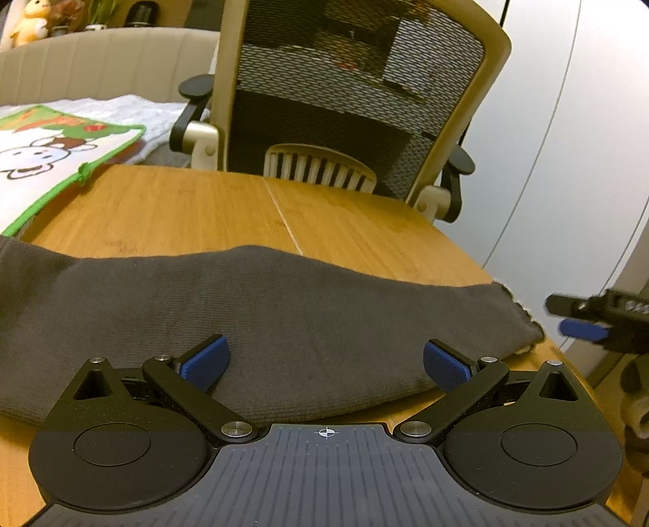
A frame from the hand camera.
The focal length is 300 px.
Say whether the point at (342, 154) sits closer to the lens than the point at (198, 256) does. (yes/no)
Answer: no
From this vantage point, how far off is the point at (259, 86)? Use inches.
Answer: 16.6
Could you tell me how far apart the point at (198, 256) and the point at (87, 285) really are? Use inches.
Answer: 2.9
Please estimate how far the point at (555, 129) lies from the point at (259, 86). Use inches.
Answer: 29.9
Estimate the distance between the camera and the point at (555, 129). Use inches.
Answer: 23.1
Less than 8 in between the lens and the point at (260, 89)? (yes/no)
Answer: no
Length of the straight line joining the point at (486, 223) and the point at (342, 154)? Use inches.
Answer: 24.3
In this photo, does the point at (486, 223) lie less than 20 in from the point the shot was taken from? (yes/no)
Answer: no
